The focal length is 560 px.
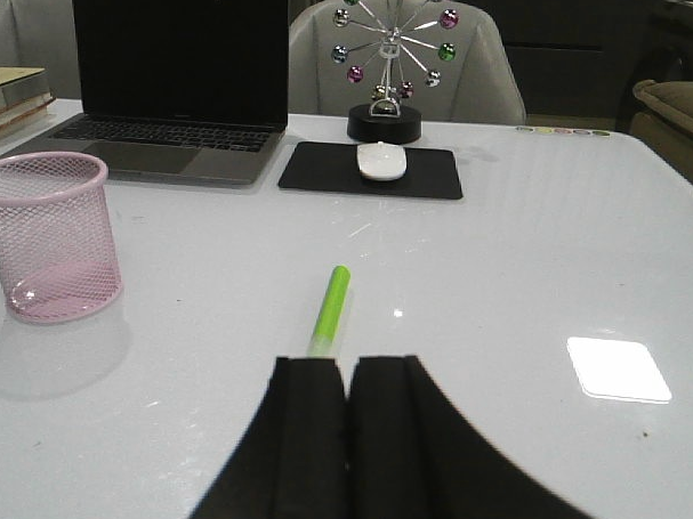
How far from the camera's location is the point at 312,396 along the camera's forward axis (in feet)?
0.334

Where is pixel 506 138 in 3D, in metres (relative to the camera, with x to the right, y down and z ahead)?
(0.230, -0.175, 0.814)

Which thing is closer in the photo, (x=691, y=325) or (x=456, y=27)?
(x=691, y=325)

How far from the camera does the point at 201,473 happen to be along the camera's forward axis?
0.301 metres

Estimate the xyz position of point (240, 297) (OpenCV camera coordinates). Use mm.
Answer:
(-84, 30, 442)

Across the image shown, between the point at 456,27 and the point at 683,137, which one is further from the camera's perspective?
the point at 683,137

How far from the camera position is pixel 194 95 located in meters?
0.794

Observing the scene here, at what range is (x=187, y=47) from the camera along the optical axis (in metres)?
0.770

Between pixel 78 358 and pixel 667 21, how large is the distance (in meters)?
2.194

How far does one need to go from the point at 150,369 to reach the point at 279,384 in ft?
0.957

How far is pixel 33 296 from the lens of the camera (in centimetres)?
39.3

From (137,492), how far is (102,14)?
69.5 cm

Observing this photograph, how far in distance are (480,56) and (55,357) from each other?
0.818m

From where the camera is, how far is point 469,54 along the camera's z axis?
960 mm

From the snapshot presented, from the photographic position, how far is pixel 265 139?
0.745m

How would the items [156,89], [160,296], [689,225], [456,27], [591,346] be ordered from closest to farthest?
1. [591,346]
2. [160,296]
3. [689,225]
4. [156,89]
5. [456,27]

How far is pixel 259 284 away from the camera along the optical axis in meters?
0.458

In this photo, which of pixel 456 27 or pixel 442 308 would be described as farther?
pixel 456 27

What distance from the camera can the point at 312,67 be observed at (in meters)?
0.993

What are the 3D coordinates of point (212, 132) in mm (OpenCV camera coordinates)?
(-181, -172, 758)

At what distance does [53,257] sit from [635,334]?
41.8 centimetres

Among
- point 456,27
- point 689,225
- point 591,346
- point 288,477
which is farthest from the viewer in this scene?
point 456,27

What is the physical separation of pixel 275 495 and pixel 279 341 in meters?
0.323
